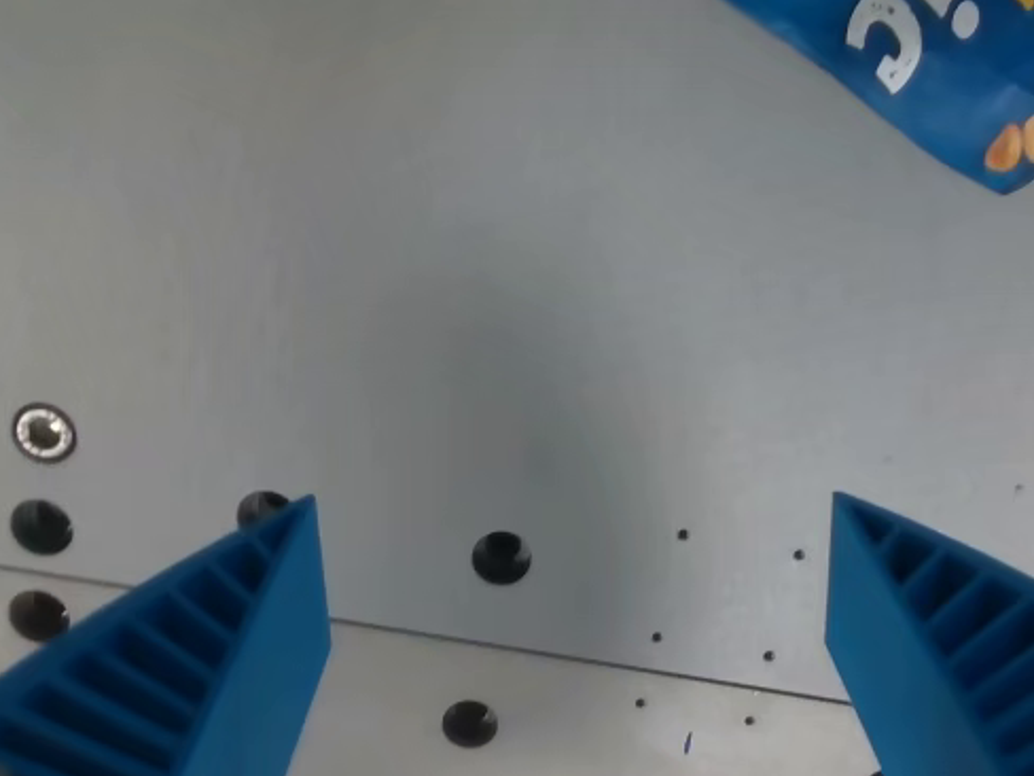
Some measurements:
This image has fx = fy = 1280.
the shiny screw at column 43, row 433 width estimate (inches) = 0.7
depth at the grey metal table at column 535, row 251 (inches) = 13.7
